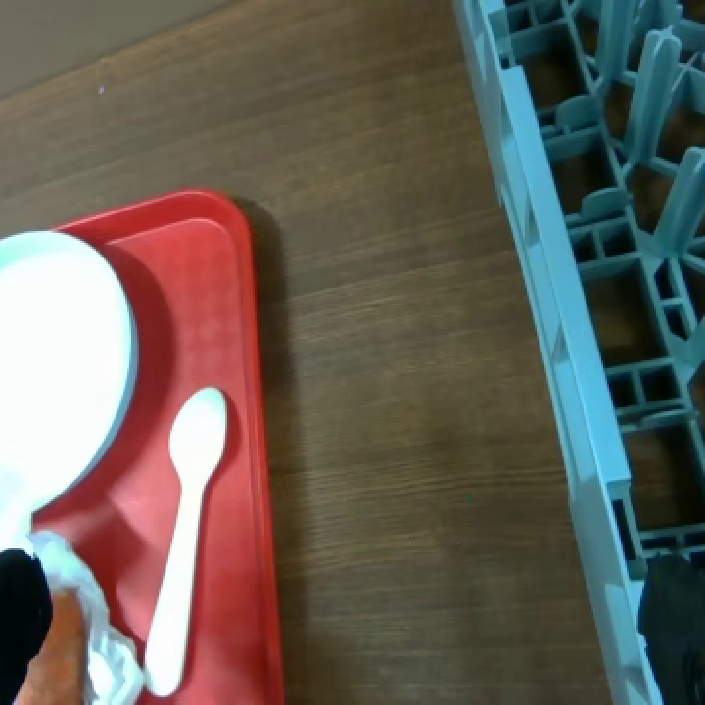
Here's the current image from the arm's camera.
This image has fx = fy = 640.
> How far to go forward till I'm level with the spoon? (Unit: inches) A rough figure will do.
9 inches.
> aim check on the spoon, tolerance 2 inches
No.
